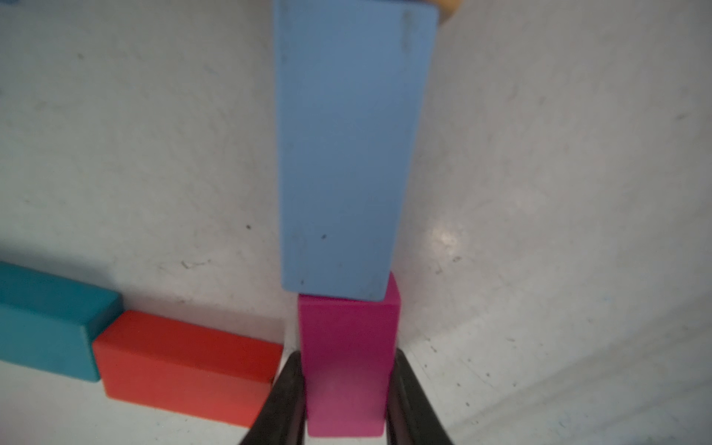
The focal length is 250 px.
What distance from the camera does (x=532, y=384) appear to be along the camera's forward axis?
0.10 metres

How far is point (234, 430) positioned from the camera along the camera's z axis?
0.12 m

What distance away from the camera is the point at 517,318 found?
0.281 ft

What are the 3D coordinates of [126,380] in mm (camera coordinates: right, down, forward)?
(-75, 49, 83)

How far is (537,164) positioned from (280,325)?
0.09m

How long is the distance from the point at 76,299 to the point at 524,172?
0.14 meters

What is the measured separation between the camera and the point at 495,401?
0.343 feet

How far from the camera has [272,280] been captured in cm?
8.4

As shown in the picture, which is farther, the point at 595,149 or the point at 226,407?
the point at 226,407

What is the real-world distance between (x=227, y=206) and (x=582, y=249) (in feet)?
0.34

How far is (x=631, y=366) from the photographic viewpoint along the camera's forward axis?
0.302 ft

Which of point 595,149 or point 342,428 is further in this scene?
point 342,428

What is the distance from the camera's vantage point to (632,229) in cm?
7.0

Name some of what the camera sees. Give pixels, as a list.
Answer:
- magenta block (349, 346)

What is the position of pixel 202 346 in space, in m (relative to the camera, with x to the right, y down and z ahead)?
(-0.052, 0.040, 0.087)

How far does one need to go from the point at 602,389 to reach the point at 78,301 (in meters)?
0.19

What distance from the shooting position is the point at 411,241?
2.98 inches
